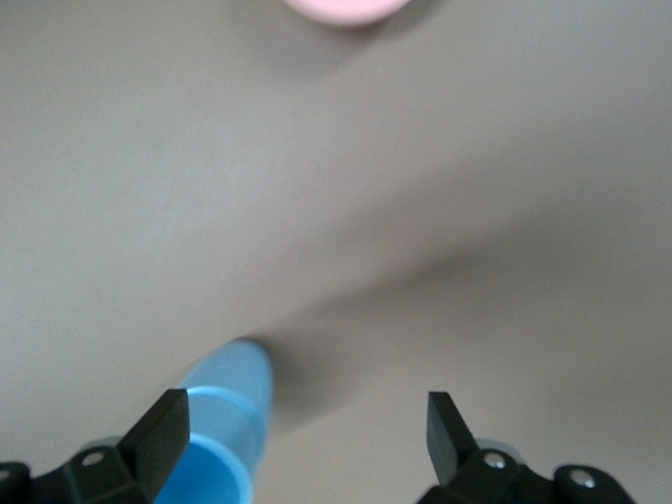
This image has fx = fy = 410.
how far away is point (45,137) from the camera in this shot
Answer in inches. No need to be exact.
Around 14 in.
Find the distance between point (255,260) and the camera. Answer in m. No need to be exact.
It's roughly 0.36 m from the lens.
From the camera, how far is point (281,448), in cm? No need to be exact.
Around 40 cm.
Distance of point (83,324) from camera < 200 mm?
No
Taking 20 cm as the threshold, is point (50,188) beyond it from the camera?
Yes
